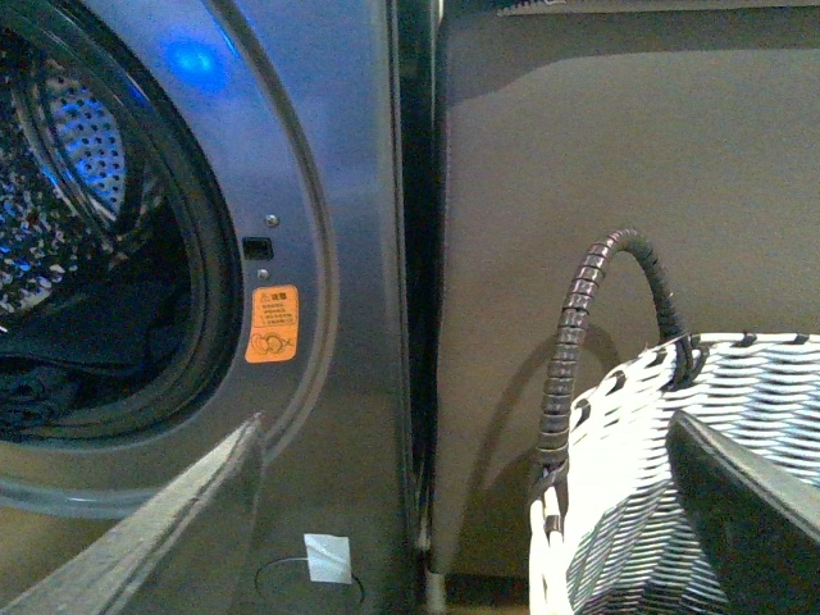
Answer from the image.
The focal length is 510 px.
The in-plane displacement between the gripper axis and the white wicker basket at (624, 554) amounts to sixteen centimetres right and thirty centimetres down.
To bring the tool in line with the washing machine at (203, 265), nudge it left.
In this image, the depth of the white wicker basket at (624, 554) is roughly forty-one centimetres.
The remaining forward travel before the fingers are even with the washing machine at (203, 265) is twenty-four centimetres.
